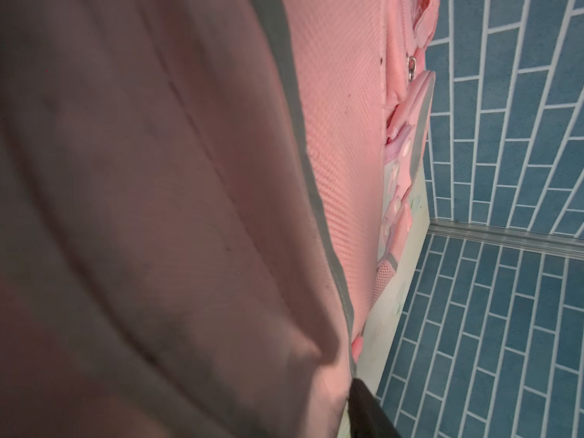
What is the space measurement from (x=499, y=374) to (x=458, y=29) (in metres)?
0.637

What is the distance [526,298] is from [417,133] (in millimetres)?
671

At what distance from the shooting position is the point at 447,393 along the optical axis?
57.3 cm

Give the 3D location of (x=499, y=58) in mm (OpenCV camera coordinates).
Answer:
(304, -218, 400)

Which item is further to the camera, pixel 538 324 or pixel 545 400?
pixel 538 324

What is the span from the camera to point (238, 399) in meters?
0.078

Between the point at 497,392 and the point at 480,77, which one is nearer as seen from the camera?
the point at 480,77

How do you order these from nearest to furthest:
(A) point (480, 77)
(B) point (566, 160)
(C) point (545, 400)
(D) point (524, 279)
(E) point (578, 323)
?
(A) point (480, 77) → (B) point (566, 160) → (C) point (545, 400) → (E) point (578, 323) → (D) point (524, 279)

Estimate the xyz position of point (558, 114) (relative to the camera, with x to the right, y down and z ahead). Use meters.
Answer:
(0.417, -0.151, 0.419)

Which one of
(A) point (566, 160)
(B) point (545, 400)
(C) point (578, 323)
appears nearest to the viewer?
(A) point (566, 160)

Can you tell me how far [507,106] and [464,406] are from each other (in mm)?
574

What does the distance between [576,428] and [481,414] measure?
15.0 centimetres

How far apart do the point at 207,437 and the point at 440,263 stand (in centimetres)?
80.8

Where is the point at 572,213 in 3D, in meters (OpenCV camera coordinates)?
(0.591, -0.010, 0.549)

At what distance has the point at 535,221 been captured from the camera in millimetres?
613

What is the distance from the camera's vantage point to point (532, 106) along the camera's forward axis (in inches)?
16.84

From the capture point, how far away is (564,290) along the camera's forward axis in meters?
0.580

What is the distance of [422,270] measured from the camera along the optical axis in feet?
2.450

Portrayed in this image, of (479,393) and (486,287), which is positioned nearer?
(479,393)

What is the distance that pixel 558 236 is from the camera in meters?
0.615

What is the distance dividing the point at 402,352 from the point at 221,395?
72.1 cm

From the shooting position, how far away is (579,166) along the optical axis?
46.7 cm

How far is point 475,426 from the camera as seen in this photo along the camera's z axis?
522 millimetres
